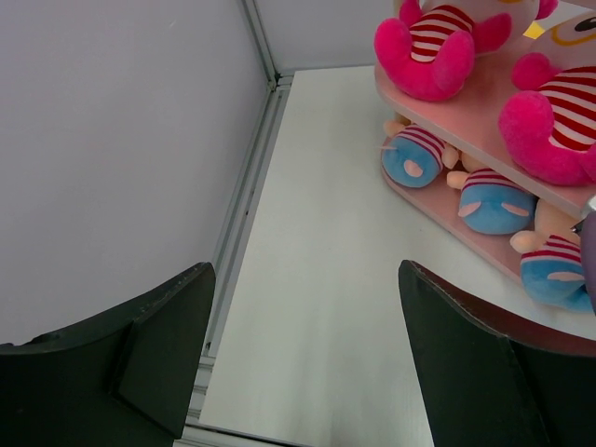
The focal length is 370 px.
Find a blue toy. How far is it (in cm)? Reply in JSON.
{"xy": [551, 270], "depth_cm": 36.9}
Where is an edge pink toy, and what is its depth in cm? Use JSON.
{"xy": [547, 123], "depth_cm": 28.1}
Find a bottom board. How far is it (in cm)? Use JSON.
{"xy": [438, 200], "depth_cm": 53.6}
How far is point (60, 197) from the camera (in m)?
0.360
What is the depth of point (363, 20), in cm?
70.3
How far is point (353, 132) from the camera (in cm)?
67.4
